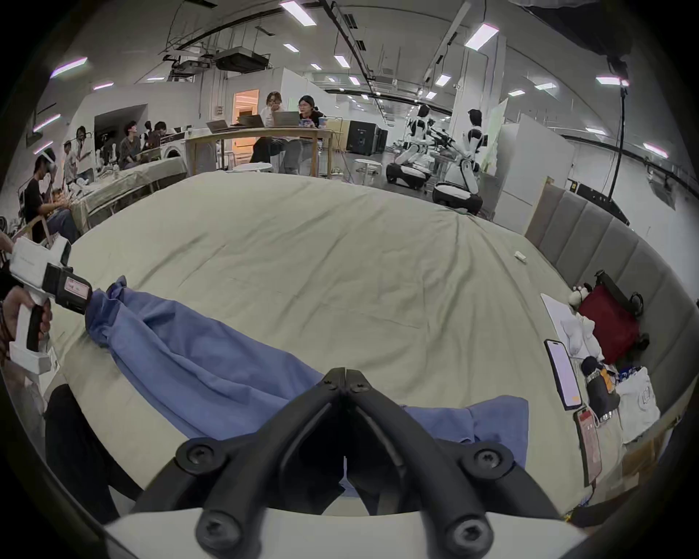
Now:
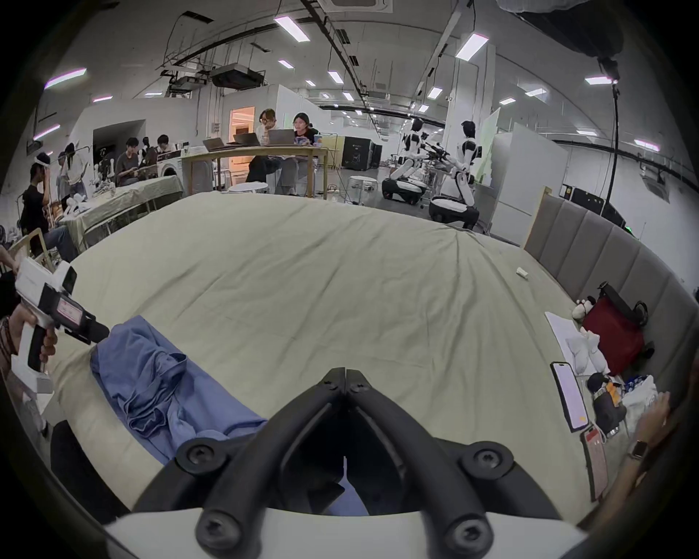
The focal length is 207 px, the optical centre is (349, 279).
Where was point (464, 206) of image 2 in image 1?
[468, 194]
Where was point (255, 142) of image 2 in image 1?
[260, 124]
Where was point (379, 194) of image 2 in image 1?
[383, 178]
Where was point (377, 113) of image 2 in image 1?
[383, 98]
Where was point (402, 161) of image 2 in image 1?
[407, 146]
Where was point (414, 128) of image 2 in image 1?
[420, 114]
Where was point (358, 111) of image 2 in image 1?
[364, 96]
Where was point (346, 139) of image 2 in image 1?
[351, 123]
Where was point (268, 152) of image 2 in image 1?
[273, 133]
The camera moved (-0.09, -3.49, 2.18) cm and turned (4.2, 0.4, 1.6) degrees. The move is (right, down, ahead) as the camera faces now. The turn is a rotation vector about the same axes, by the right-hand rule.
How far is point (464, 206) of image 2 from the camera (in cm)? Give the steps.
Same point in image 1: (468, 194)
Lens distortion: too large to triangulate
Estimated depth ≈ 243.9 cm
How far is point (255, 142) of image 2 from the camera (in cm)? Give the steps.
Same point in image 1: (260, 124)
Lens distortion: too large to triangulate
Estimated depth ≈ 178.2 cm
